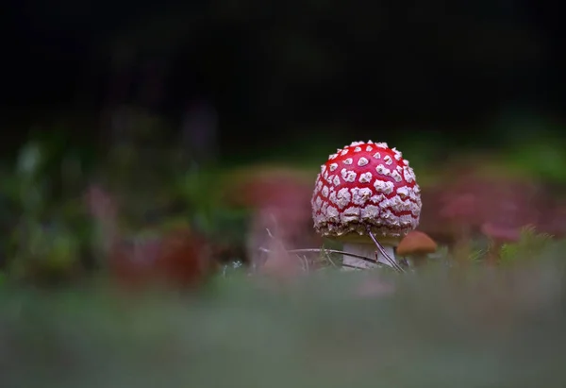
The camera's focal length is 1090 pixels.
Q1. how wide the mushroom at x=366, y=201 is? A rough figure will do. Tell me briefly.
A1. Close to 59mm.

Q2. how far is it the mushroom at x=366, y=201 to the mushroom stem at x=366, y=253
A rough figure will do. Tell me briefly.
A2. 49mm

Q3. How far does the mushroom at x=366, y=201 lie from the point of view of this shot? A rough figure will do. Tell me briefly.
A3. Roughly 586mm from the viewpoint.

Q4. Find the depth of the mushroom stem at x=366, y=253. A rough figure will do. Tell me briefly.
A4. Looks like 625mm.

